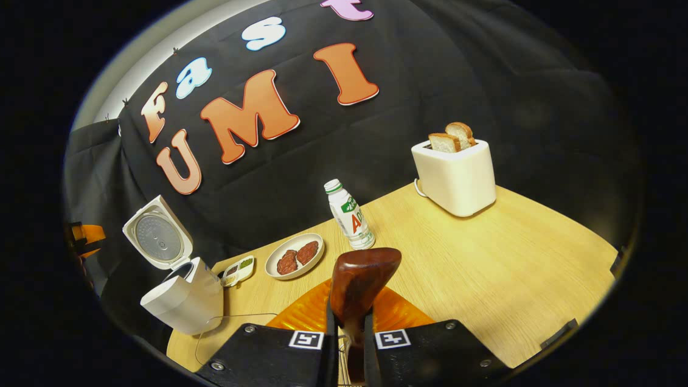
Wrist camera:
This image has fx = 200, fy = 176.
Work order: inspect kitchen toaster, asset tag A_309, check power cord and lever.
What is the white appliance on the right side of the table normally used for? Toasting bread
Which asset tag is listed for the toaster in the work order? A_309
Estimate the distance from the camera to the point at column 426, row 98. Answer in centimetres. roughly 61.7 cm
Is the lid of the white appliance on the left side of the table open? Yes, its lid is standing open.
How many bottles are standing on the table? Just one
